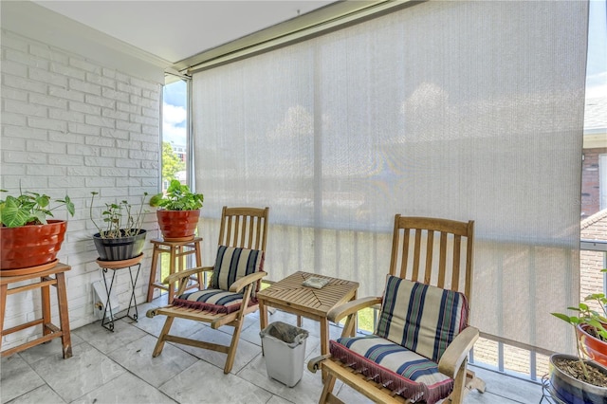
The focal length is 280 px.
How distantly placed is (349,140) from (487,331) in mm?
1613

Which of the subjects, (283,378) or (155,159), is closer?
(283,378)

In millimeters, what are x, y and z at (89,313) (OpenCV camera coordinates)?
(-1938, 1010, 2545)

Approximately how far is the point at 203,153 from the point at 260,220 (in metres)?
1.19

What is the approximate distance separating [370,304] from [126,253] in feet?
6.68

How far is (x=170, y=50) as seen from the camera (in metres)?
2.80

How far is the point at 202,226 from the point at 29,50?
6.60 feet

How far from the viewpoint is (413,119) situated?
198 centimetres

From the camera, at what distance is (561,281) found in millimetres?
1617

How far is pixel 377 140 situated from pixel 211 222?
6.64 ft

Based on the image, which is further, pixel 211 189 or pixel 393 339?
pixel 211 189

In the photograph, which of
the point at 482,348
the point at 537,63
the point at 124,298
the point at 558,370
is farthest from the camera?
the point at 124,298

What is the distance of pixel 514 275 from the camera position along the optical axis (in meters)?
1.73

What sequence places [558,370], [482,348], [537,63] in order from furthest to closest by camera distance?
[482,348]
[537,63]
[558,370]

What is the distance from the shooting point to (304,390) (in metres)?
1.74

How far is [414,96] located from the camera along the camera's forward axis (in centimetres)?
197

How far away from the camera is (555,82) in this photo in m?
1.59

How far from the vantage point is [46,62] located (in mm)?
2227

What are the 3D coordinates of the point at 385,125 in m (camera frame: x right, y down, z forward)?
(0.61, -0.56, 2.08)

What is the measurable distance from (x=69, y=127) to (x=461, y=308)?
3.17 meters

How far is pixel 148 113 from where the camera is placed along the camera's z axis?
298 cm

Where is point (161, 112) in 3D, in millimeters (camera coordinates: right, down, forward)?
(-1589, -1005, 3148)

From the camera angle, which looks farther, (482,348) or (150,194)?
(150,194)
